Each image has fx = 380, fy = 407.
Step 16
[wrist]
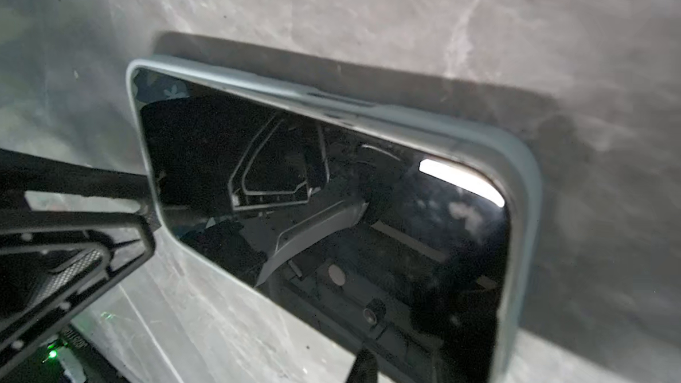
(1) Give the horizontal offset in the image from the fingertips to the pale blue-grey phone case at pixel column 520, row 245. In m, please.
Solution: right: 0.028m
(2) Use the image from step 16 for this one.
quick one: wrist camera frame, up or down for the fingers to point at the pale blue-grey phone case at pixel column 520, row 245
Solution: up
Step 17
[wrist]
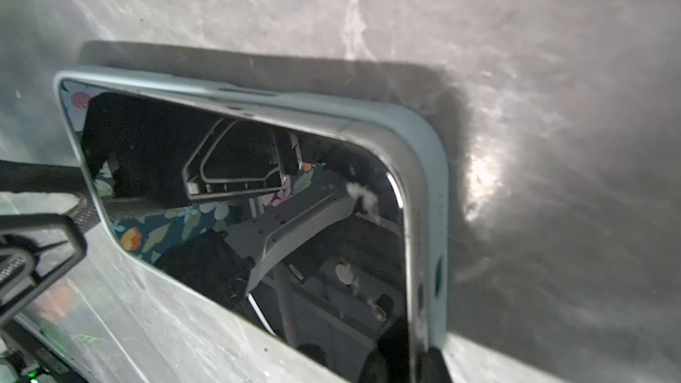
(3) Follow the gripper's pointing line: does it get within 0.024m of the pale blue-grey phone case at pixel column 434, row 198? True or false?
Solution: false
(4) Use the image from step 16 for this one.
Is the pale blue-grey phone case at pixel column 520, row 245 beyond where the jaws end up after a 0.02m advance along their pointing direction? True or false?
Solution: false
